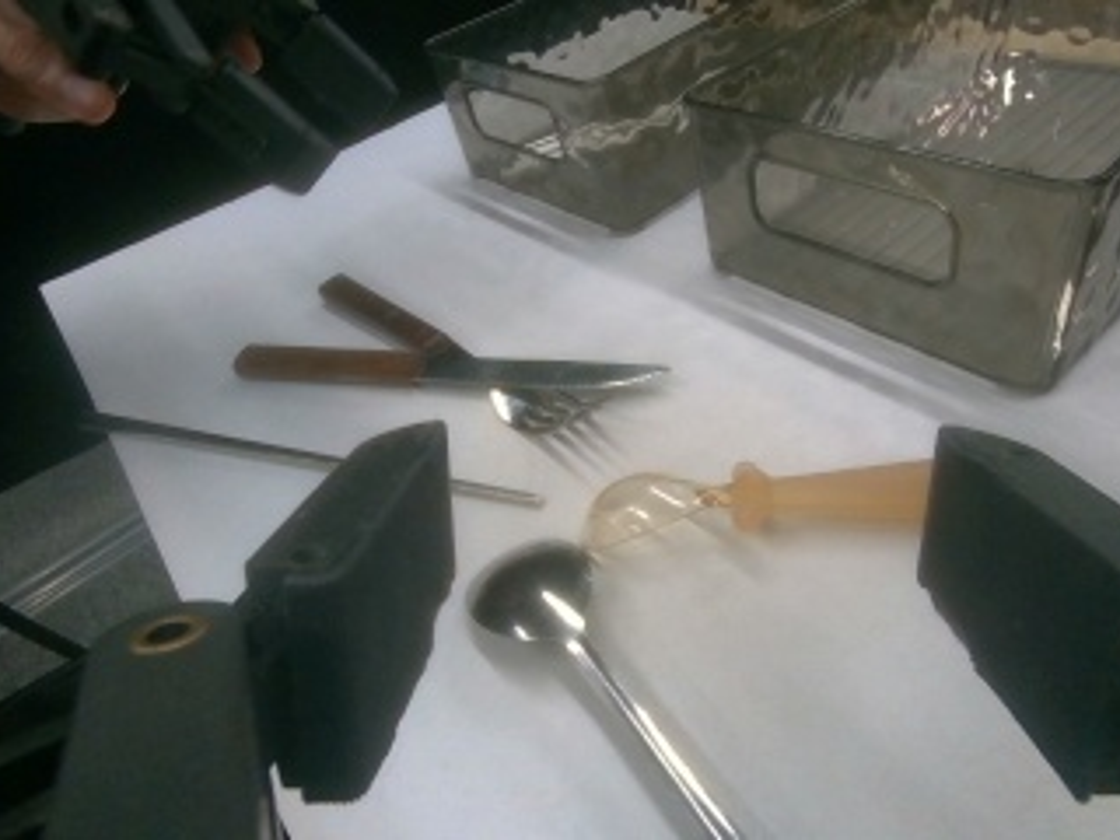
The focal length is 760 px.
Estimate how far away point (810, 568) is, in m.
0.219
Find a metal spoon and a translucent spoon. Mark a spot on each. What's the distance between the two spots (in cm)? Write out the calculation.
Metal spoon: at (533, 586), depth ~ 21.9 cm
Translucent spoon: at (873, 495), depth ~ 21.8 cm
Offset across the image ~ 10.1 cm
Depth offset = 21.9 - 21.8 = 0.1 cm
Total distance = sqrt(offset across the image**2 + depth offset**2) = sqrt(10.1**2 + 0.1**2) = 10.1 cm
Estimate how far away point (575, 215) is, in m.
0.398
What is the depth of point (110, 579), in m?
1.211
